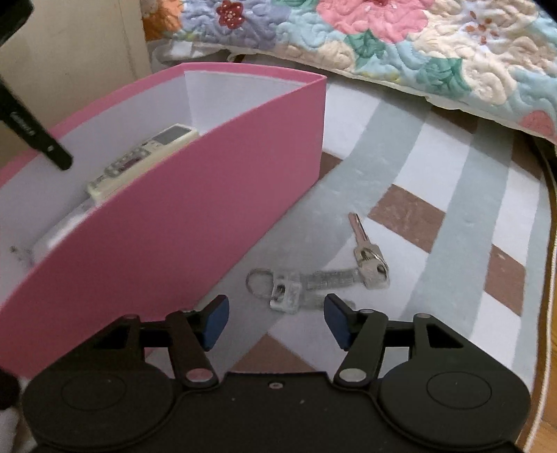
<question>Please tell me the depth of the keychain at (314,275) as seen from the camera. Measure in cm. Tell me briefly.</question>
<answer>It's 19.1 cm away.</answer>
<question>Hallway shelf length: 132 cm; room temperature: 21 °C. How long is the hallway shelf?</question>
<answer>132 cm</answer>
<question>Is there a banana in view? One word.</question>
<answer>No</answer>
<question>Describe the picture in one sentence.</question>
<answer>A black gripper is over a striped cloth with a key and keychain on it, beside a pink box holding a pale device, with a floral quilt behind.</answer>
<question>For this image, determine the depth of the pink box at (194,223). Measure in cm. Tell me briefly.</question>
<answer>About 13.9 cm from the camera.</answer>
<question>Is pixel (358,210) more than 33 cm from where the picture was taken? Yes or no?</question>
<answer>no</answer>
